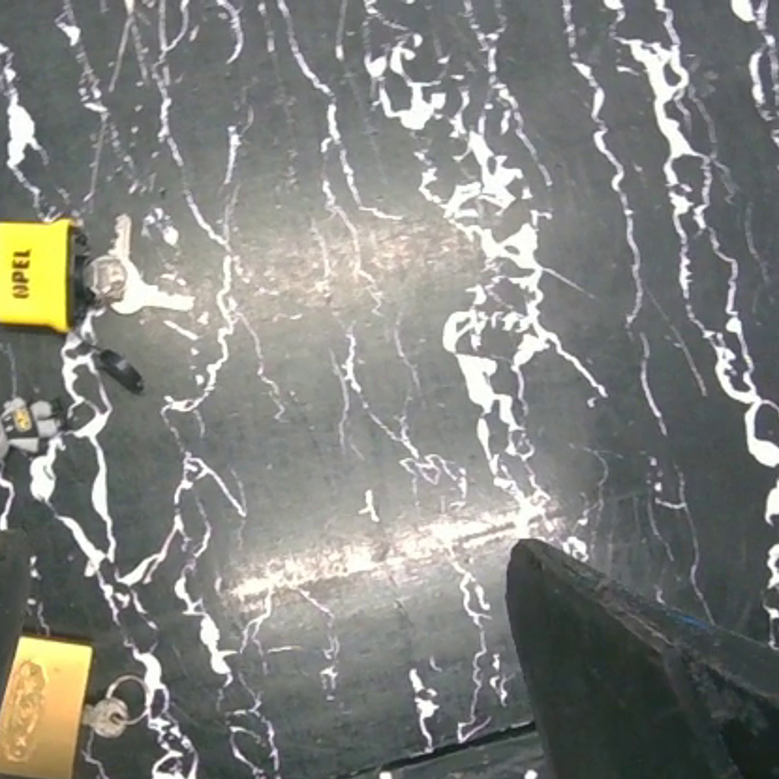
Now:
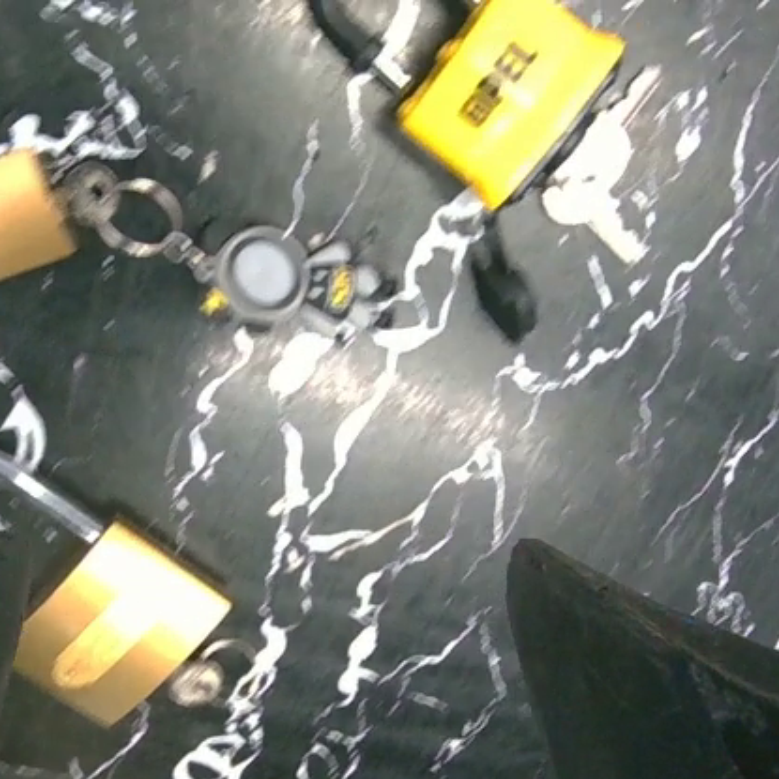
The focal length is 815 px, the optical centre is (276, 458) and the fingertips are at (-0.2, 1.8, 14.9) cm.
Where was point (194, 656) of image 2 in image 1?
[93, 697]
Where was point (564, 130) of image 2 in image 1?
[66, 273]
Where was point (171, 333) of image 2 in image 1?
out of view
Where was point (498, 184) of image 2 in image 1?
[58, 318]
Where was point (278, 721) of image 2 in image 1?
[194, 723]
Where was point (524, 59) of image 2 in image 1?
[24, 255]
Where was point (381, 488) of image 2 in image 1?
[145, 521]
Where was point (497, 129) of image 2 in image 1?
[37, 293]
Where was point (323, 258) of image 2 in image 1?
[9, 410]
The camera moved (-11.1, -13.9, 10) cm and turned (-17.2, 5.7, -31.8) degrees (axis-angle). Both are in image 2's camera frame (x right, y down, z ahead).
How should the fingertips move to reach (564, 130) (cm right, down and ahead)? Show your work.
Match in image 1: (66, 273)
Lens distortion: small
With the camera's turn undone = (66, 273) rotated by (17.2, -5.7, 31.8) degrees = (171, -137)
Disparity in x = 171 - 564 = -393 px
Pixels from centre = 171 - 276 = -105 px
Depth = (focal length × move right - pixels from centre × move ahead) / disparity = (815 × (-11.1) - (-105) × 10) / (-393) = (-9046.5 - (-1050)) / (-393) = -7996.5 / (-393) = 20.3 cm
Right of the camera = (x - centre x) × depth / focal length = (564 - 276) × 20.3 / 815 = 7.2 cm
Down from the camera = (y - centre y) × depth / focal length = (130 - 458) × 20.3 / 815 = -8.2 cm
Offset = (right, down, depth) - fingertips = (7.2, -8.2, 20.3) - (-0.2, 1.8, 14.9) = (7.4, -10.0, 5.4) cm
Between the fingers? no
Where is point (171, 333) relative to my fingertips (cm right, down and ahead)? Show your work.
Match in image 1: out of view, so can't triangulate
Depth by eye ≈ 24.6 cm
Right of the camera = (x - centre x) × depth / focal length = (171 - 276) × 24.6 / 815 = -3.2 cm
Down from the camera = (y - centre y) × depth / focal length = (333 - 458) × 24.6 / 815 = -3.8 cm
Offset = (right, down, depth) - fingertips = (-3.2, -3.8, 24.6) - (-0.2, 1.8, 14.9) = (-3.0, -5.6, 9.7) cm
Between the fingers? no
